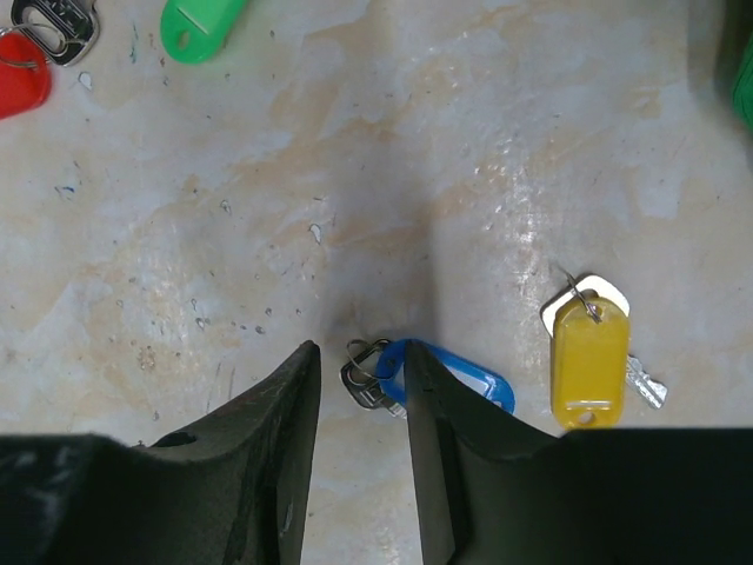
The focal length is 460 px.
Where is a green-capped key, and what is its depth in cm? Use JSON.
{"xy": [197, 26], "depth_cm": 12.9}
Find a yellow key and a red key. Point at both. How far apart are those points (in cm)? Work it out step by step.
Yellow key: pixel (590, 350), depth ≈ 14.6 cm
Red key: pixel (25, 87), depth ≈ 14.1 cm
Difference in the image plane ≈ 19.4 cm
Depth difference = 14.6 - 14.1 = 0.5 cm
Total distance = sqrt(difference in the image plane^2 + depth difference^2) = sqrt(19.4^2 + 0.5^2) = 19.4 cm
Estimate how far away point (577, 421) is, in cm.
15.5
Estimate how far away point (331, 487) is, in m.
0.172
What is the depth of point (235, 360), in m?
0.162
